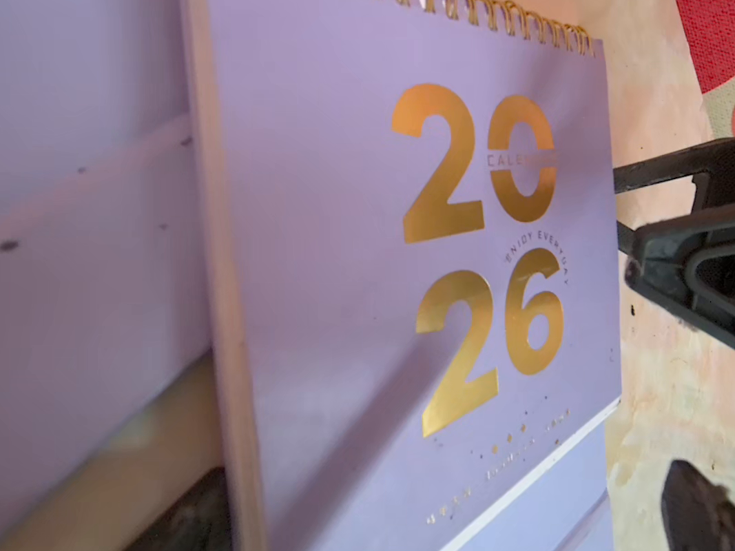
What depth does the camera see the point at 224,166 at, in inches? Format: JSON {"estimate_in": 3.4}
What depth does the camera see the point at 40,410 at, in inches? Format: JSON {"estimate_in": 3.5}
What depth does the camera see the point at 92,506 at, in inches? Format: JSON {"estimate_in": 3.7}
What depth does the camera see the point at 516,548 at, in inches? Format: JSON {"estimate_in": 6.3}
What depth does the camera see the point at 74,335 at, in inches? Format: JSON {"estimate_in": 3.6}
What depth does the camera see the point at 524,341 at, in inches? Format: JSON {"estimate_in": 5.5}
